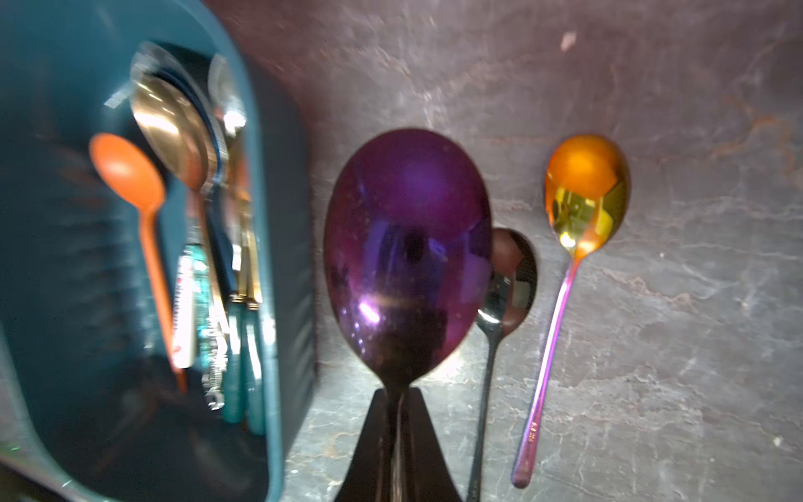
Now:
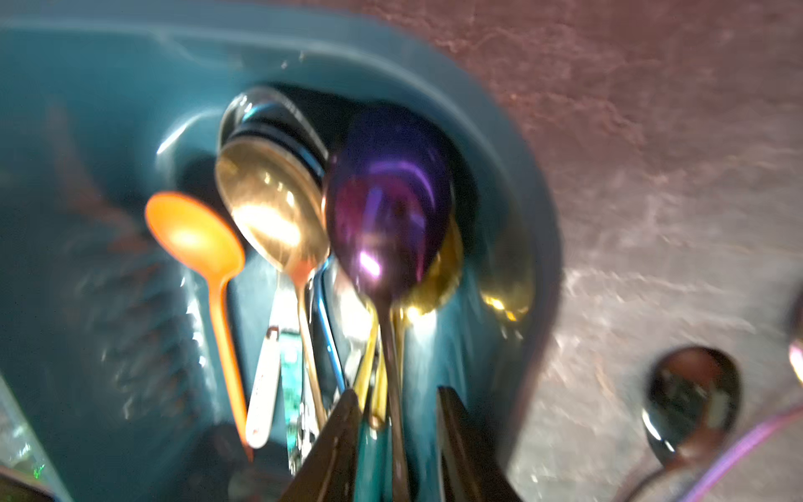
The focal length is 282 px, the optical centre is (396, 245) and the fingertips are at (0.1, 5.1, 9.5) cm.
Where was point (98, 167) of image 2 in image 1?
[61, 111]
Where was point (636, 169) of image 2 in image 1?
[409, 91]
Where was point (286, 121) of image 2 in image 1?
[172, 68]
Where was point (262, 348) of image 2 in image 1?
[179, 264]
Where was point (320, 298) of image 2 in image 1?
[214, 206]
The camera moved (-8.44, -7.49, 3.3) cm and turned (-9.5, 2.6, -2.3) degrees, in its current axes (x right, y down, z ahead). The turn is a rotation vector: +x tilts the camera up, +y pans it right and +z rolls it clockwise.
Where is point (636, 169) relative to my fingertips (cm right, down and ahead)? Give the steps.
In image 1: (409, 91)
Lens distortion: small
Without the rotation = (409, 91) rotated by (9.5, -2.6, 2.3) degrees = (405, 24)
Shift in x = 405 - 636 = -231 px
Pixels from centre = 405 - 396 = 9 px
Depth = (focal length * move right - pixels from centre * move ahead) / shift = (282 * (-8.44) - 9 * 3.3) / (-231) = (-2380.08 - 29.7) / (-231) = -2409.78 / (-231) = 10.4 cm
Right of the camera ≈ 8.9 cm
Down from the camera ≈ -2.6 cm
Offset = (right, down, depth) - fingertips = (8.9, -2.6, 10.4) - (0.1, 5.1, 9.5) = (8.8, -7.7, 0.9) cm
Would closing now pinch that exact spot? no
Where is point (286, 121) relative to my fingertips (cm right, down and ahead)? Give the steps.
In image 1: (172, 68)
Lens distortion: small
Without the rotation = (172, 68) rotated by (9.5, -2.6, 2.3) degrees = (126, -27)
Shift in x = 126 - 286 = -160 px
Pixels from centre = 126 - 396 = -270 px
Depth = (focal length * move right - pixels from centre * move ahead) / shift = (282 * (-8.44) - (-270) * 3.3) / (-160) = (-2380.08 - (-891)) / (-160) = -1489.08 / (-160) = 9.3 cm
Right of the camera ≈ -3.6 cm
Down from the camera ≈ -3.8 cm
Offset = (right, down, depth) - fingertips = (-3.6, -3.8, 9.3) - (0.1, 5.1, 9.5) = (-3.7, -8.9, -0.2) cm
Would closing now pinch that exact spot? no
